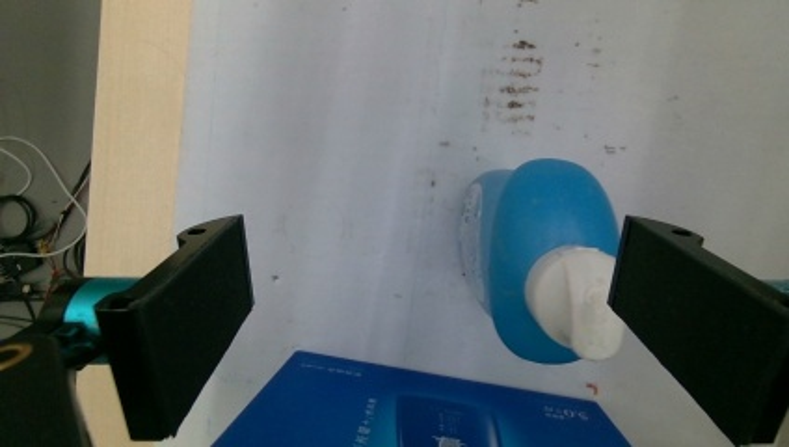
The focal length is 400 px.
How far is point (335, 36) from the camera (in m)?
0.317
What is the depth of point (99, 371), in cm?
36.7
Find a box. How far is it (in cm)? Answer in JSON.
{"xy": [341, 403], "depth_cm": 26.1}
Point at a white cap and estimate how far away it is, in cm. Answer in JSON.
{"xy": [568, 280], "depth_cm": 12.5}
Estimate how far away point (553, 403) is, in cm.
30.6
